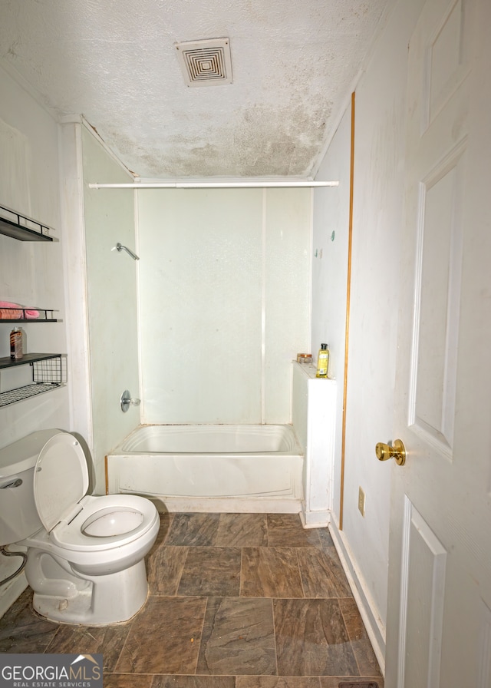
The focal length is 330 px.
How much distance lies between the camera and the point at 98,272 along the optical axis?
2145 millimetres

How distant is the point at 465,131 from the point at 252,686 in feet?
5.87

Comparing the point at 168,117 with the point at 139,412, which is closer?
the point at 168,117

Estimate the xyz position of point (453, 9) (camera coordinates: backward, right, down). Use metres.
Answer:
(-0.64, 0.41, -0.66)

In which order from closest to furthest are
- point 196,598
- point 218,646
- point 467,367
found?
1. point 467,367
2. point 218,646
3. point 196,598

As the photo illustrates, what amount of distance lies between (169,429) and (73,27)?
2564 mm

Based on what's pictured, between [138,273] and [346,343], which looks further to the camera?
[138,273]

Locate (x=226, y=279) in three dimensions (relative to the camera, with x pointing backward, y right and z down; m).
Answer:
(-2.85, -0.16, -0.56)

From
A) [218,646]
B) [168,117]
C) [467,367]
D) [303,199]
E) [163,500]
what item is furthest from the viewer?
[303,199]

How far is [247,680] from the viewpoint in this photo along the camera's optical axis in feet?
4.00

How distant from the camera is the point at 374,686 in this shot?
47.1 inches

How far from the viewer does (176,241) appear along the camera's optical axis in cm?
282

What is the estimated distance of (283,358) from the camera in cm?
291

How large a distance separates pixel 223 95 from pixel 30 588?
8.97 ft

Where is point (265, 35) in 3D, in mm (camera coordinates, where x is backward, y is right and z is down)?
(-1353, 84, -1274)

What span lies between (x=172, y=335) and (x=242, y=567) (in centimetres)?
181

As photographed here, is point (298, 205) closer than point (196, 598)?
No

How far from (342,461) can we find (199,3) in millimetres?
2143

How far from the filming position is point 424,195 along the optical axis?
777 mm

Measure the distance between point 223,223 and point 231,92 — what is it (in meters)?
1.15

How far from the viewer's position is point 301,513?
221cm

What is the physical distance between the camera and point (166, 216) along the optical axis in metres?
2.80

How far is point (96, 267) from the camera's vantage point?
211cm
